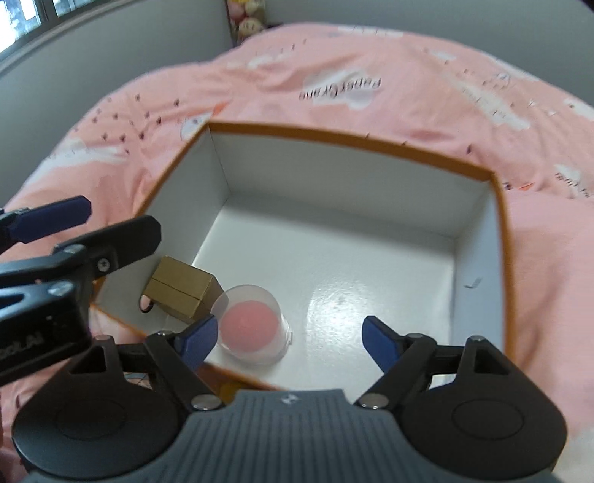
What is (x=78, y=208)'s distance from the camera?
0.430 feet

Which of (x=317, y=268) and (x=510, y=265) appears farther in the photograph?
(x=317, y=268)

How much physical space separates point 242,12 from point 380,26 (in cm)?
92.4

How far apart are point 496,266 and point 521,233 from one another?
0.292 feet

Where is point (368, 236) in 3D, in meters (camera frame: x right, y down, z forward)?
(0.079, -0.006, 0.309)

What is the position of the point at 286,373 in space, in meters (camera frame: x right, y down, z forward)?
(-0.009, 0.120, 0.241)

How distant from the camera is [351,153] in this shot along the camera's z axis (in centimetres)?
25.1

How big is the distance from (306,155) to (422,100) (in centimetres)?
29.6

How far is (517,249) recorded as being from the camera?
0.220 metres

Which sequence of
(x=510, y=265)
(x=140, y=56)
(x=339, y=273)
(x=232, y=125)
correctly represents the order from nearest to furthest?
(x=510, y=265) < (x=232, y=125) < (x=339, y=273) < (x=140, y=56)

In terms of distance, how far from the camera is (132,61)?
1.062m

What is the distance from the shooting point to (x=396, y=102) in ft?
1.375

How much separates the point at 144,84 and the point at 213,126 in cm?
43.2

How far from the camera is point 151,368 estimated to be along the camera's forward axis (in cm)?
7.5

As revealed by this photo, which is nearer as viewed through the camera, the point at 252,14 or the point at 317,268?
the point at 317,268

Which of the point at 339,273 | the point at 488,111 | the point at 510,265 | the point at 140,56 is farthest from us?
the point at 140,56

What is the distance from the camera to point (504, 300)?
15.9 cm

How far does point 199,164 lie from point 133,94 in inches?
16.06

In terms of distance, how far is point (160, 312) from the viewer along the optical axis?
0.250m

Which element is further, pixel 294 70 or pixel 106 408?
pixel 294 70

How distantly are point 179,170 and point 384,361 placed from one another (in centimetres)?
23.4

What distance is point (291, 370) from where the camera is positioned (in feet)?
0.795

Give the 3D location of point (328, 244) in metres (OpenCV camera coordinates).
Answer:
(0.034, 0.003, 0.309)
